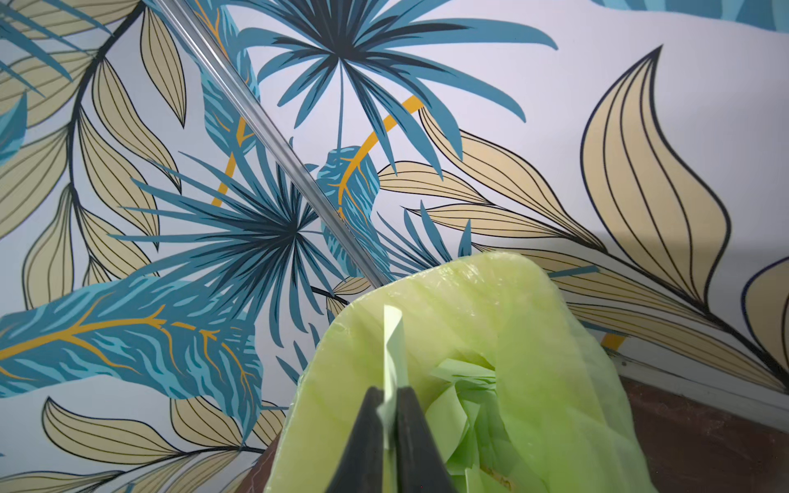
To aim the arm at the pale green sticky note at (445,416), jog it 0.06 meters to the right and 0.19 meters down.
The axial distance from the jaws to the pale green sticky note at (445,416) is 0.12 meters.
